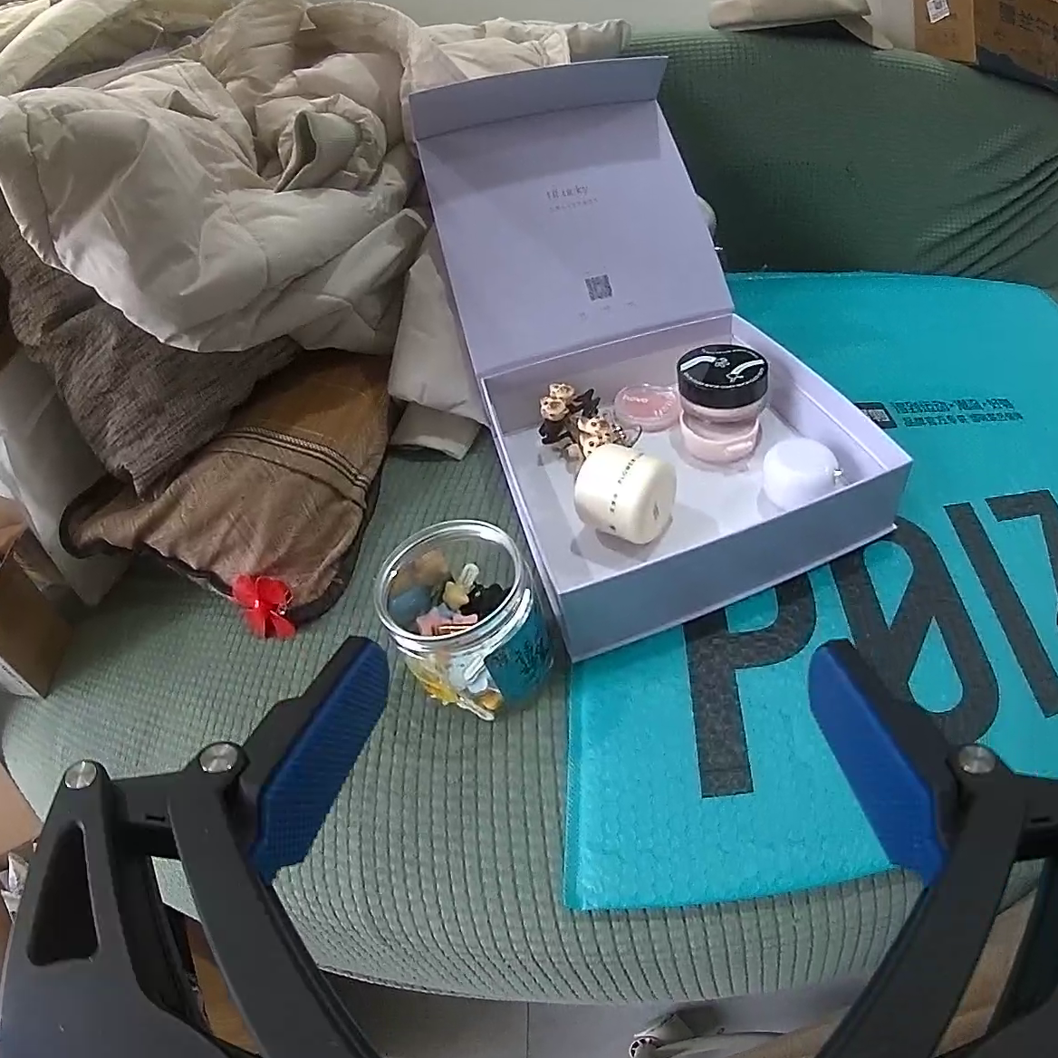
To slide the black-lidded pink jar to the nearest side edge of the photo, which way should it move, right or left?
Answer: Right.
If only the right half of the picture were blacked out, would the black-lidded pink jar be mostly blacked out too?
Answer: Yes.
